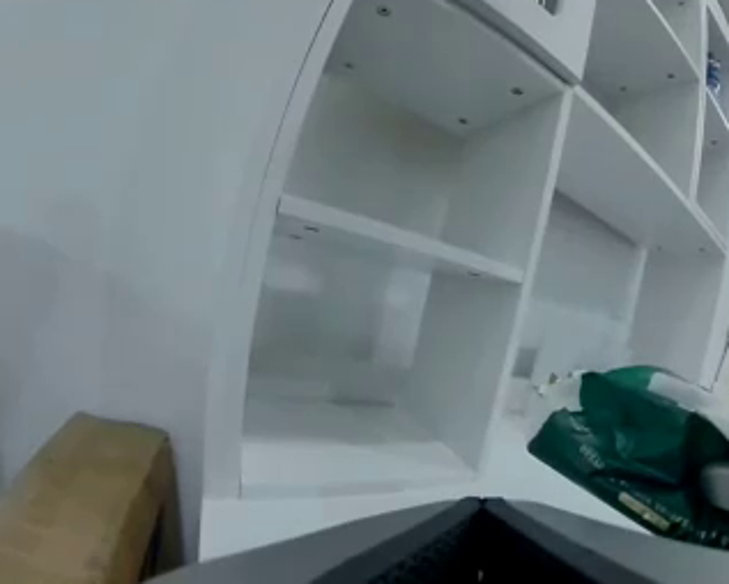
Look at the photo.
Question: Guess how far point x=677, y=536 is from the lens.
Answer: 10.3 centimetres.

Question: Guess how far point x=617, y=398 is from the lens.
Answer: 16.2 centimetres.

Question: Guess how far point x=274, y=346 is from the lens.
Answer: 58.9 centimetres.

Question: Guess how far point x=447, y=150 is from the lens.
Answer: 61.6 centimetres.

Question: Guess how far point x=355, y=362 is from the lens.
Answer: 62.8 centimetres.

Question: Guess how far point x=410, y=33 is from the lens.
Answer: 35.0 centimetres.

